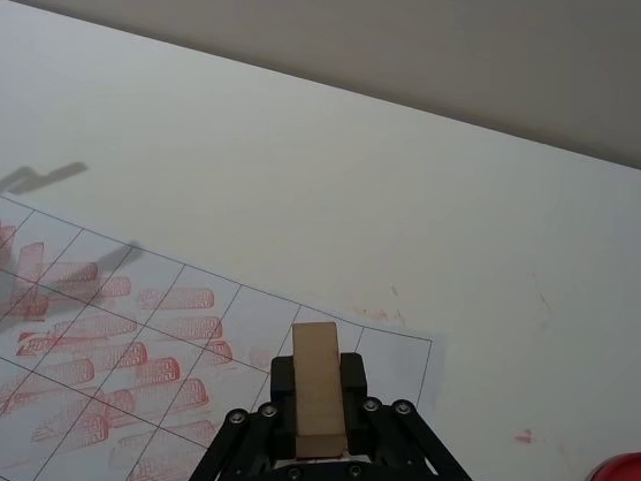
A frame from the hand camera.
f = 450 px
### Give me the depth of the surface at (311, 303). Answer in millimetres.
I'd estimate 224 mm.

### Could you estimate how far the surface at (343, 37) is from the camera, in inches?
13.6 in from the camera.

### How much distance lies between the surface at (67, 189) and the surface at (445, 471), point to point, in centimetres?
I get 24.4 cm.

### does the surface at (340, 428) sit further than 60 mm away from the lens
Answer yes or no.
yes

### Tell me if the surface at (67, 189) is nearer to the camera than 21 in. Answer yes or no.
yes

